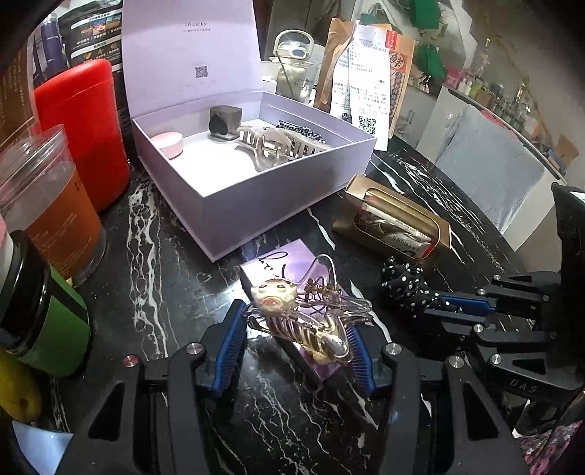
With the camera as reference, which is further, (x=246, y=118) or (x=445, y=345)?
(x=246, y=118)

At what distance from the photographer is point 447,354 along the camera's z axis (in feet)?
0.396

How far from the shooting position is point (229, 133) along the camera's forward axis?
0.268 metres

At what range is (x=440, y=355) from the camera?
12.7cm

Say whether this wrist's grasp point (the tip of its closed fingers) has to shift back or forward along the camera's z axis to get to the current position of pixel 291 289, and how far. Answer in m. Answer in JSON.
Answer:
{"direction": "back", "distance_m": 0.038}

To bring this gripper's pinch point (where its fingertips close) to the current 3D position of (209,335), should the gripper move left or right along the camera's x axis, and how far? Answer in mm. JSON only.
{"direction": "left", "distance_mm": 34}

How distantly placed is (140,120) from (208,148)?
106mm

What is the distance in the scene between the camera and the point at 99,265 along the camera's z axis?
13.5cm

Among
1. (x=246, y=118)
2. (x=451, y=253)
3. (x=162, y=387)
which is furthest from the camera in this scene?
(x=246, y=118)

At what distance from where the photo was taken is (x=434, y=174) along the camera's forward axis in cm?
34.9

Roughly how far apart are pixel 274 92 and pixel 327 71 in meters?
0.108

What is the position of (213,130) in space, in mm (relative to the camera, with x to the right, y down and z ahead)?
(-108, -163, 268)

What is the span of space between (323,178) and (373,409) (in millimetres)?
191

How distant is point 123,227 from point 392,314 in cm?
24.1

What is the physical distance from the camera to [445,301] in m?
0.129

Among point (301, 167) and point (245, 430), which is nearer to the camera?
point (245, 430)

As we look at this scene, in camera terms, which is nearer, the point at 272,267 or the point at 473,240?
the point at 272,267

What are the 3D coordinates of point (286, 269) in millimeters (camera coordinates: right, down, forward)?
(-3, 15, 146)

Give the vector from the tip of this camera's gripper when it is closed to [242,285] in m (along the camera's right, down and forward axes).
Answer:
(-0.033, -0.009, 0.019)

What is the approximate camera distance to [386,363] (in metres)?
0.070

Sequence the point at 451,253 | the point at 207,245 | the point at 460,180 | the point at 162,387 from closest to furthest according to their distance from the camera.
the point at 162,387, the point at 207,245, the point at 451,253, the point at 460,180

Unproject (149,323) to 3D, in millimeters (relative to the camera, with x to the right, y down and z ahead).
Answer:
(-93, 50, 120)

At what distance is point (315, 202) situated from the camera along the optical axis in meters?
0.217

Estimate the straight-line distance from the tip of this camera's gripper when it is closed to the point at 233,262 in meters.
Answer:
0.058

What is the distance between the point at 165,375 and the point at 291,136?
0.252 metres

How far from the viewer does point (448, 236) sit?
155mm

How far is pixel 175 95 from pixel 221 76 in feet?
0.255
